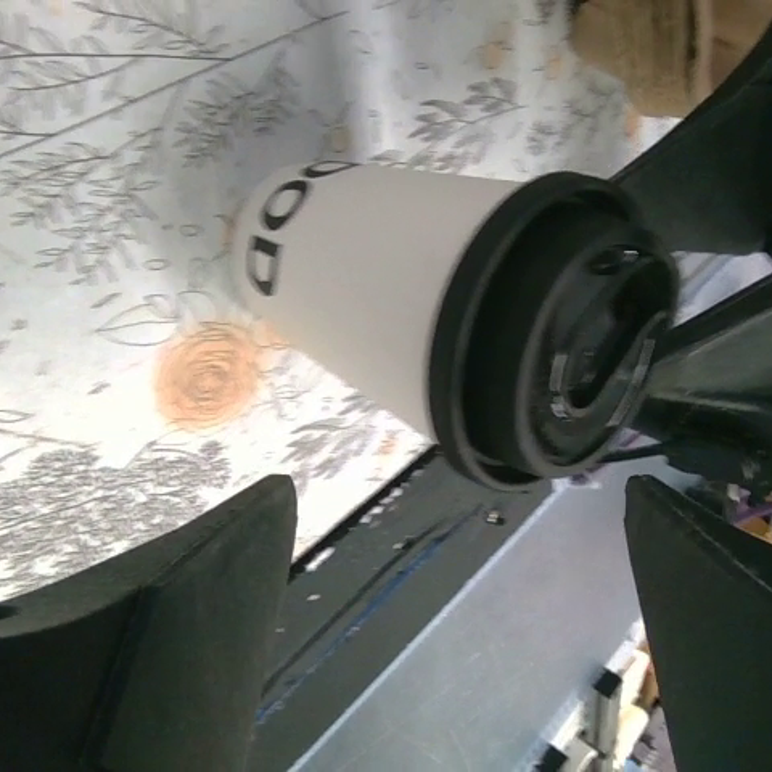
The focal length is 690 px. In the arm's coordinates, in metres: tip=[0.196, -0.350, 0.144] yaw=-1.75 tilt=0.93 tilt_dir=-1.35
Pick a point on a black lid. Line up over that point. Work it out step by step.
Black lid: pixel (562, 293)
Going straight down, the gripper lands at: (146, 314)
Gap right in the picture: about 0.037 m
Gap up in the picture: about 0.030 m
Picture right, in the arm's axes = (cos(yaw), sin(yaw)) = (cos(-1.75), sin(-1.75)) = (-0.178, -0.984)
Picture up, in the arm's axes = (-sin(yaw), cos(yaw)) = (0.984, -0.178)
Move = gap right * picture right + gap up * picture up = 0.037 * (-0.178, -0.984) + 0.030 * (0.984, -0.178) = (0.023, -0.042) m
Goal = tip + move = (0.196, -0.350) + (0.023, -0.042) = (0.219, -0.392) m
Length of the move = sqrt(0.023^2 + (-0.042)^2) = 0.048 m
Lined up already (within 0.02 m)? 0.048 >= 0.02, so no
